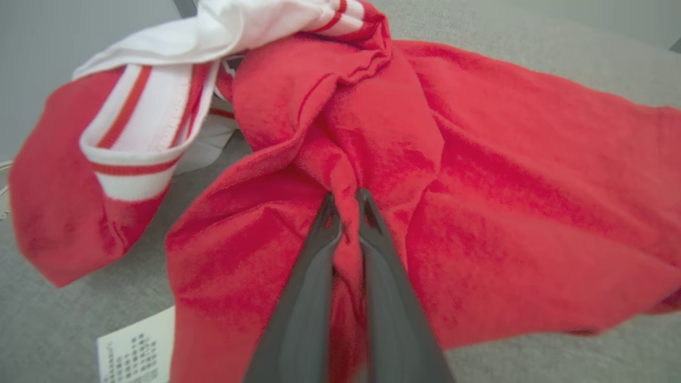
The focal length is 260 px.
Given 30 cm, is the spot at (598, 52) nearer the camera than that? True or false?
true
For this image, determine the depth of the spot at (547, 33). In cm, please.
Around 15.4 cm.
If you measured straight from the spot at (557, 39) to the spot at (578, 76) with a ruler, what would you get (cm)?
Close to 3.3 cm.
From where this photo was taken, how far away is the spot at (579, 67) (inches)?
It's 5.4 in away.
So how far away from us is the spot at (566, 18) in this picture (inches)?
It's 6.4 in away.
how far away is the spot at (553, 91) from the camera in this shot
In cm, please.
Somewhere near 13.2 cm.
